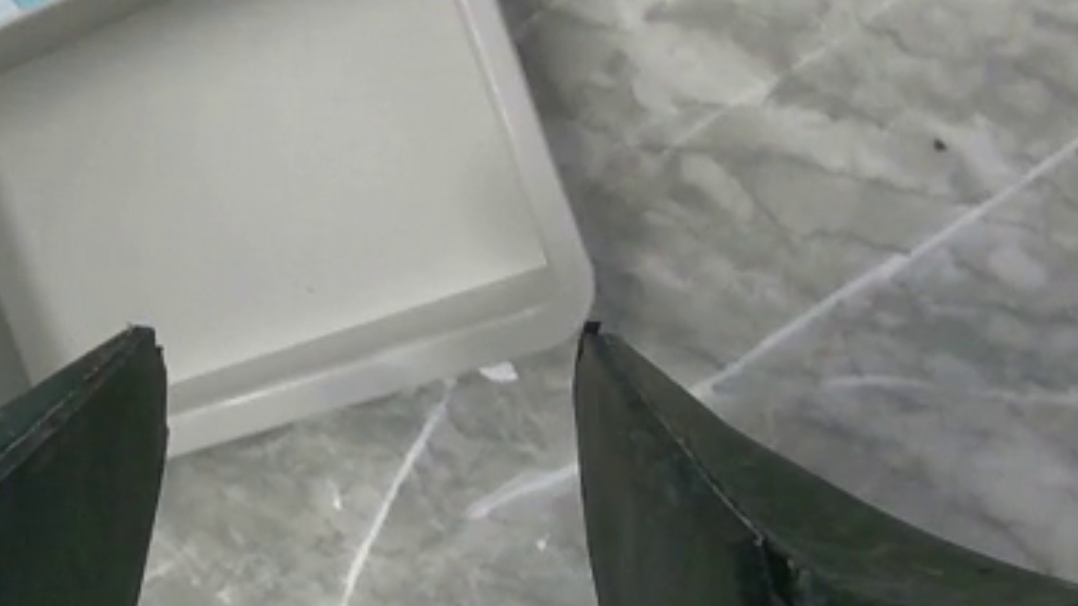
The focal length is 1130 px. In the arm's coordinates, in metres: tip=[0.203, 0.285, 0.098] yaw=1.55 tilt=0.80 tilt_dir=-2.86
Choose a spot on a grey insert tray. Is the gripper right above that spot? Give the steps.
Grey insert tray: at (260, 145)
Spot straight below the gripper: (505, 264)
Offset right in the image: about -0.052 m
Offset up in the image: about 0.023 m
Image right, in the arm's axes = (cos(yaw), sin(yaw)) = (cos(1.55), sin(1.55)) = (0.021, 1.000)
Image up, in the arm's axes = (-sin(yaw), cos(yaw)) = (-1.000, 0.021)
Move = offset right * image right + offset up * image up = -0.052 * (0.021, 1.000) + 0.023 * (-1.000, 0.021) = (-0.024, -0.052) m
Target = tip + move = (0.203, 0.285) + (-0.024, -0.052) = (0.179, 0.233) m
Distance to move = sqrt((-0.024)^2 + (-0.052)^2) = 0.057 m
Lined up (within 0.02 m)? 0.057 >= 0.02, so no
